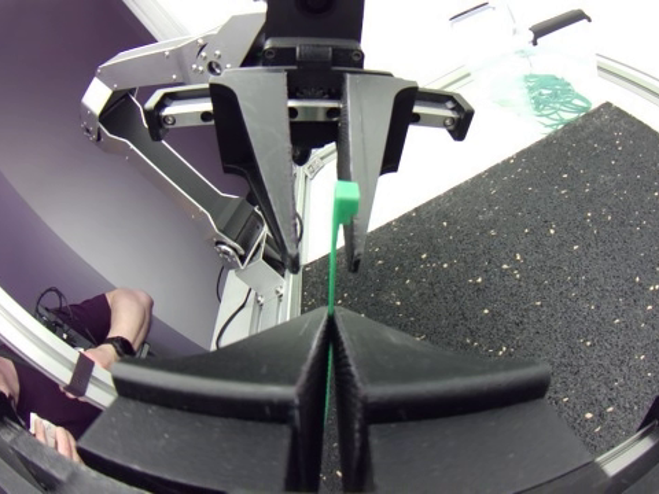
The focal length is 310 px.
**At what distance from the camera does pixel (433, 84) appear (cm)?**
63.7 centimeters

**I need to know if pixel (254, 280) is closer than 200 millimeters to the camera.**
nope

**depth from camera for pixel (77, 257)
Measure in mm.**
1020 millimeters

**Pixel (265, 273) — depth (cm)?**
45.9 centimeters

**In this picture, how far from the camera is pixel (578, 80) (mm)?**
308 millimeters

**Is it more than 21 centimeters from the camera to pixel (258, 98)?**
nope

